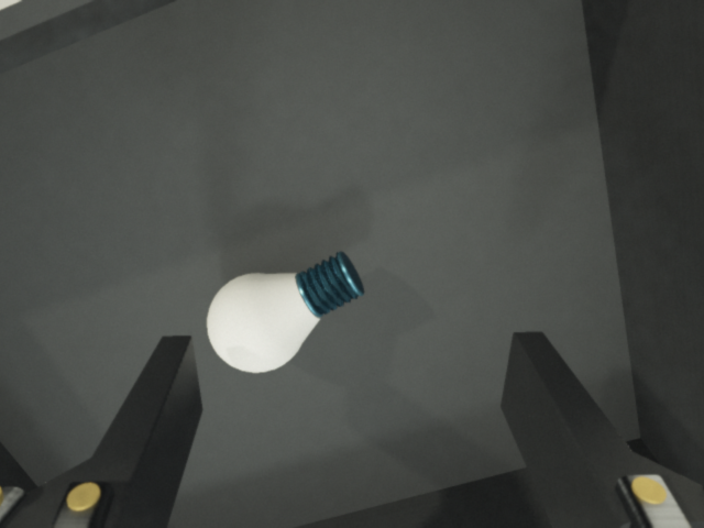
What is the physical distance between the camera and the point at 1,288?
155 mm

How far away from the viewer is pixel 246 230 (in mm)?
151

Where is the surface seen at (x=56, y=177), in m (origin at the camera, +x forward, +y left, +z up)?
(0.141, 0.080, 0.023)

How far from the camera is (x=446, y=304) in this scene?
0.164 m

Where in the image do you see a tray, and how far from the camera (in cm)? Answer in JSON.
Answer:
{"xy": [284, 157], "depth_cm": 14.2}

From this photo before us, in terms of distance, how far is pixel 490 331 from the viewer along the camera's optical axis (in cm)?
16.9

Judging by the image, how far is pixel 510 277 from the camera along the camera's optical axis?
161 mm

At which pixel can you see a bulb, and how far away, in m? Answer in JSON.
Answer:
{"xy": [277, 311], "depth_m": 0.136}

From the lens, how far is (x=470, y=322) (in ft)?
0.550

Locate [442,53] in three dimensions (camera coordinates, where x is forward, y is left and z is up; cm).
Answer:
(13.3, -2.2, 5.2)

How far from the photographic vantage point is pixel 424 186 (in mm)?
148

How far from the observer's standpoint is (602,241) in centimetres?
15.8

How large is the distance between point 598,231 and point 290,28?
10.2cm

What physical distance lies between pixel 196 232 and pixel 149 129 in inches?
1.21

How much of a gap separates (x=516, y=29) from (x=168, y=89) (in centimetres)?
8.8

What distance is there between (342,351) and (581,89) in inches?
3.96
